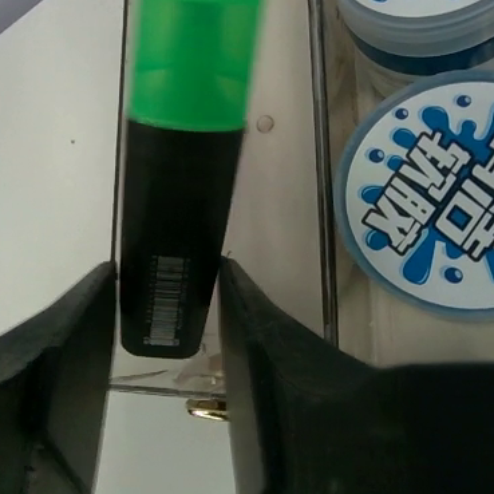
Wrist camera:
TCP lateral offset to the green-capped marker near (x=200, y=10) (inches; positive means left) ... -0.3
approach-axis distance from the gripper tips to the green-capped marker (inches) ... 0.5
